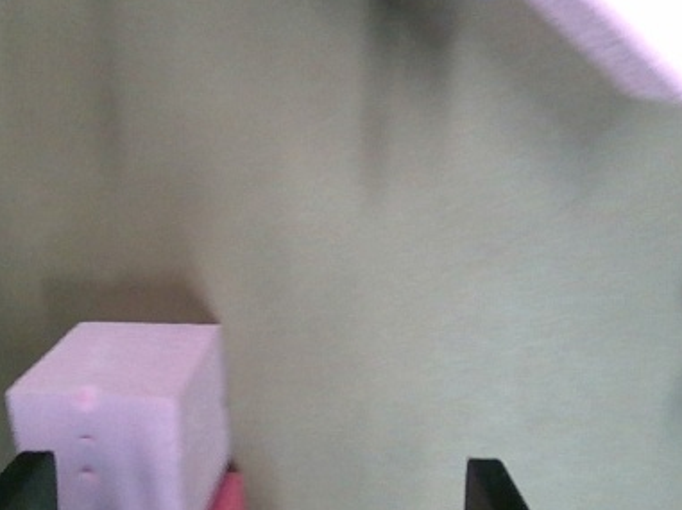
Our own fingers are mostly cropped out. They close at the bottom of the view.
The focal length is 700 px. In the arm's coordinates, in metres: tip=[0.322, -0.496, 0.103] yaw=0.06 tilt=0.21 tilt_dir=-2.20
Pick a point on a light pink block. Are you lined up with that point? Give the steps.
Light pink block: at (120, 428)
Going straight down, the gripper lands at: (318, 318)
Error right in the picture ≈ -0.060 m
Error up in the picture ≈ -0.018 m
Picture right, in the arm's axes = (cos(yaw), sin(yaw)) = (cos(0.06), sin(0.06)) = (0.998, 0.060)
Picture up, in the arm's axes = (-sin(yaw), cos(yaw)) = (-0.060, 0.998)
Move = error right × picture right + error up × picture up = -0.060 × (0.998, 0.060) + (-0.018) × (-0.060, 0.998) = (-0.059, -0.022) m
Goal = tip + move = (0.322, -0.496) + (-0.059, -0.022) = (0.263, -0.518) m
Length of the move = √((-0.059)² + (-0.022)²) = 0.063 m
Lined up (within 0.02 m)? 0.063 ≥ 0.02, so no
